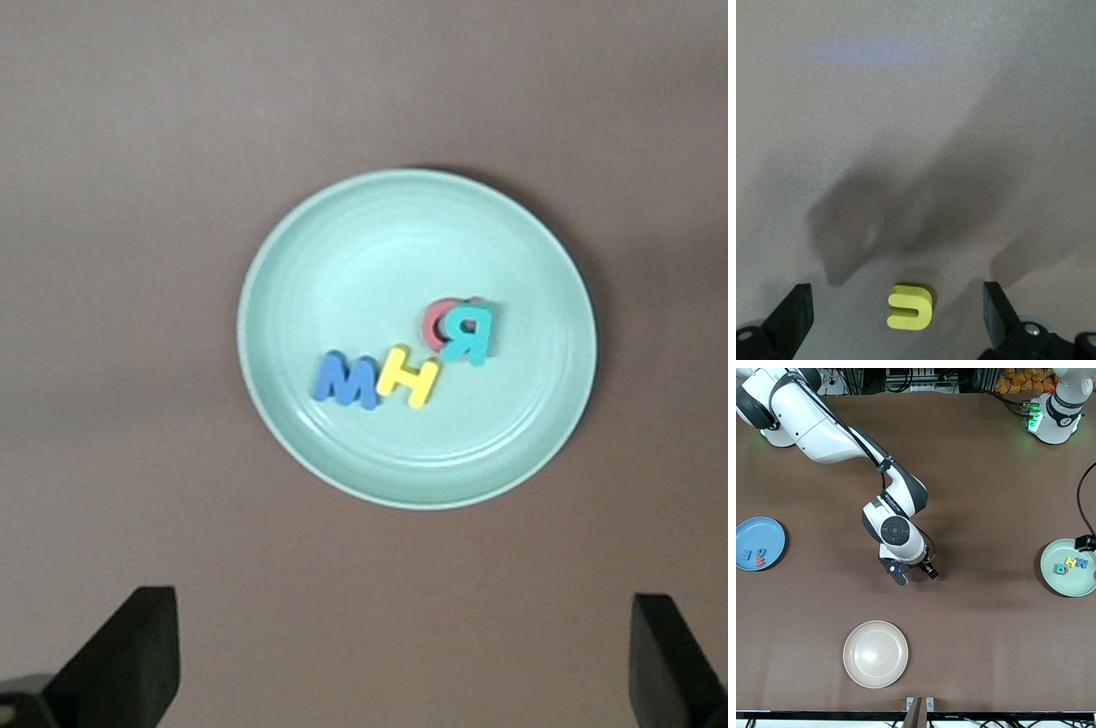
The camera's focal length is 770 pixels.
Input: How much space is there between your fingertips and the mint plate @ [312, 255]? A rough figure will do.
Output: roughly 297 mm
Input: Give the along-axis distance from the fingertip plane to the red letter @ [435, 318]. A rough figure will do.
Output: roughly 277 mm
Input: Please tell me how far I should go up or down in the tool frame to center on the red letter @ [435, 318]. A rough figure will do.
Output: 51 mm up
